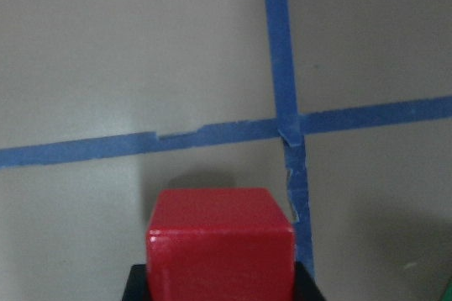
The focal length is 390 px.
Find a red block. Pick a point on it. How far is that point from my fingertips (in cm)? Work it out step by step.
Where the fingertips would meet: pixel (215, 283), depth ≈ 16.0 cm
Red block: pixel (219, 244), depth ≈ 13.0 cm
Forward = object depth - fingertip depth = 13.0 - 16.0 = -3.0 cm
Right of the fingertips ≈ -0.1 cm
Down from the fingertips ≈ -2.4 cm
Total distance = √(forward² + right² + down²) = √((-3.0)² + (-0.1)² + (-2.4)²) = 3.8 cm
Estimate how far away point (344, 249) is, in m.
0.196
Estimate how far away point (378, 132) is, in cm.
18.9
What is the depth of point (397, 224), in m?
0.194
